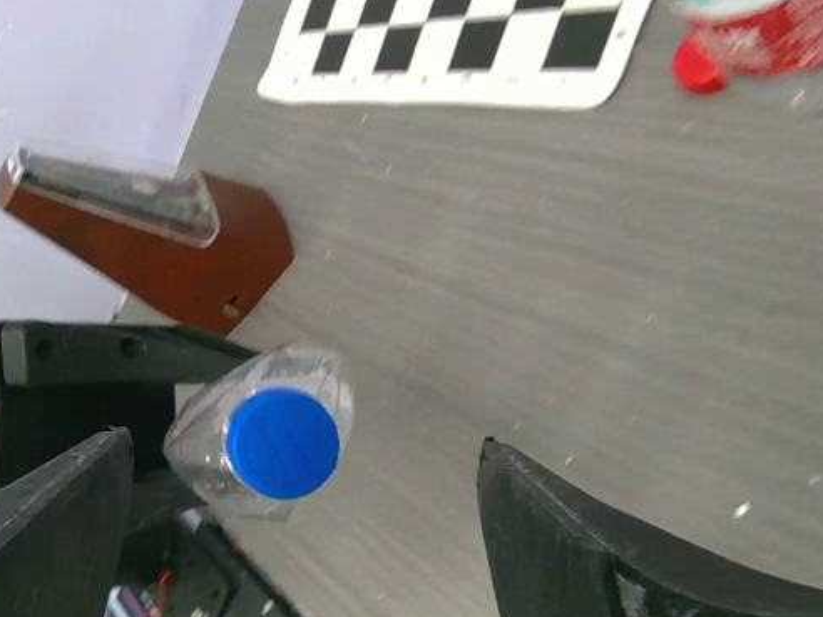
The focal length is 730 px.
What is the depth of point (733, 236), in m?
0.324
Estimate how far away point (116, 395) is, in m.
0.289
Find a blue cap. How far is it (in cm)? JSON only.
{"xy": [283, 437], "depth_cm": 19.3}
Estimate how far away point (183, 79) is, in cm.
75.3
